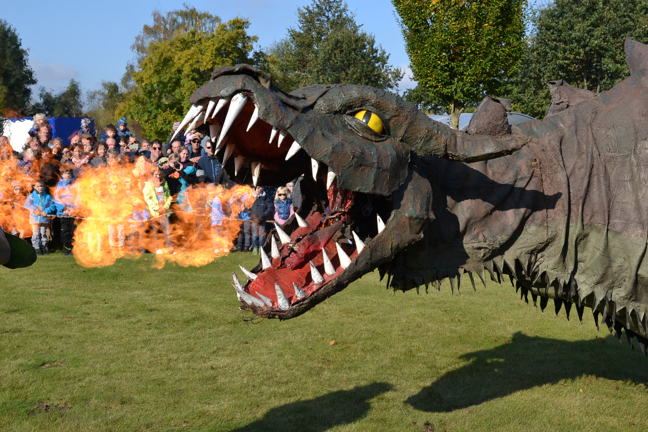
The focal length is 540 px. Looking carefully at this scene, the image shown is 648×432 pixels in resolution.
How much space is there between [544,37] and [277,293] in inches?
1384

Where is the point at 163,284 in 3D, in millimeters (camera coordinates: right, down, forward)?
(-2976, 1263, 9977)

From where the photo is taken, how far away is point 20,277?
32.8 ft

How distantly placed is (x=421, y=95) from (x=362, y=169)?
120 feet

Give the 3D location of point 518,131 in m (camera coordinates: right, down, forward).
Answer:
(1.37, -0.59, 3.78)

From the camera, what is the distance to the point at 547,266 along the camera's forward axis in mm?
3584

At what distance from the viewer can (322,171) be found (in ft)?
11.5

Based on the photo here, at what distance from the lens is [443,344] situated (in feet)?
23.6

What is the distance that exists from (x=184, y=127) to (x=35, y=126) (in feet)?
42.9

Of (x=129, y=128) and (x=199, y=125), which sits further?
(x=129, y=128)

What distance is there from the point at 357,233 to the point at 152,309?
5823 millimetres

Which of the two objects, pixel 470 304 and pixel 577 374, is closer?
pixel 577 374

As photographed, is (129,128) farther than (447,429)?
Yes

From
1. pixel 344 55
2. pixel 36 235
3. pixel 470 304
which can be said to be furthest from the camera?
pixel 344 55

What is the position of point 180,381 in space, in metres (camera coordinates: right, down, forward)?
(-1.55, 1.79, 5.84)

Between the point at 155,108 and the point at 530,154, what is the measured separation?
97.7ft

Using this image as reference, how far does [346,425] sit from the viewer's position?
4957 mm

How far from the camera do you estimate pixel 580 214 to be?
3.58m

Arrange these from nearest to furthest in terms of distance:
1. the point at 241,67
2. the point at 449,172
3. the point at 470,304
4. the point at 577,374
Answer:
the point at 241,67 → the point at 449,172 → the point at 577,374 → the point at 470,304

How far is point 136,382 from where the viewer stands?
576cm

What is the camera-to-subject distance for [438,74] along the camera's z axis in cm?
2777

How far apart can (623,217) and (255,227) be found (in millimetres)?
10449

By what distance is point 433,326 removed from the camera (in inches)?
313
